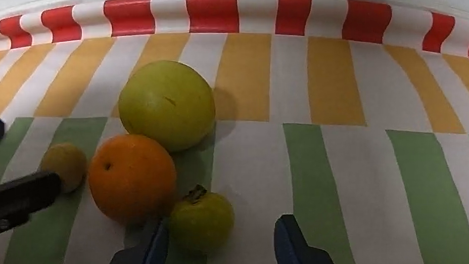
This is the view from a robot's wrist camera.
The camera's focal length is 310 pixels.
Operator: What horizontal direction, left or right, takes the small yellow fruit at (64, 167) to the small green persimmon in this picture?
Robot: right
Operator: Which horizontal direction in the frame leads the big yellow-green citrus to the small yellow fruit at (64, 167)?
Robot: left
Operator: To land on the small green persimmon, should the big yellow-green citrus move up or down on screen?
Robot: down
